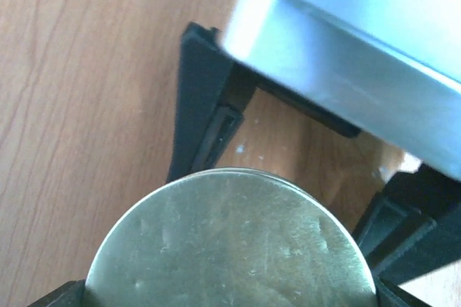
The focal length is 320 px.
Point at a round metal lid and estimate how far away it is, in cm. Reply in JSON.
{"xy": [226, 278], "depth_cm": 8.8}
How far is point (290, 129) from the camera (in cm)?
16.6
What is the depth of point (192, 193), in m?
0.092
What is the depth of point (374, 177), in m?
0.162
